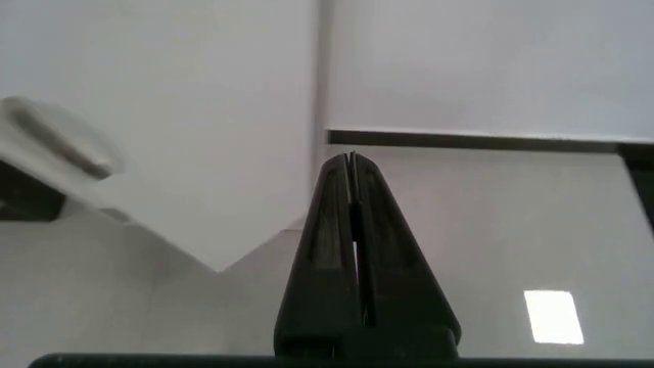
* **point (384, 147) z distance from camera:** 43.0 in
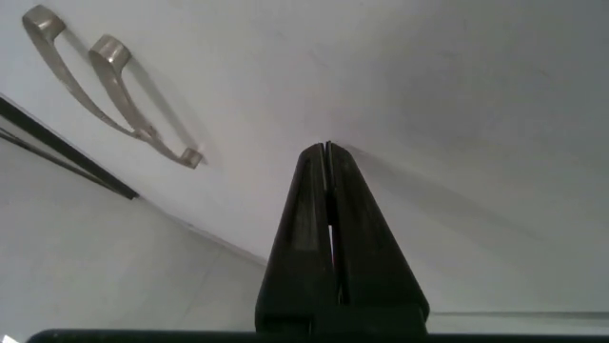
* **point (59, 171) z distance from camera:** 40.4 in
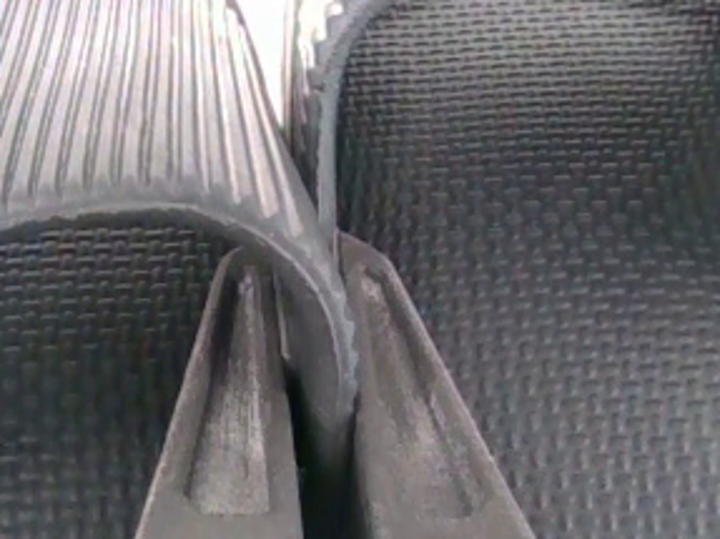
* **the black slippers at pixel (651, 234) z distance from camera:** 7.4 in
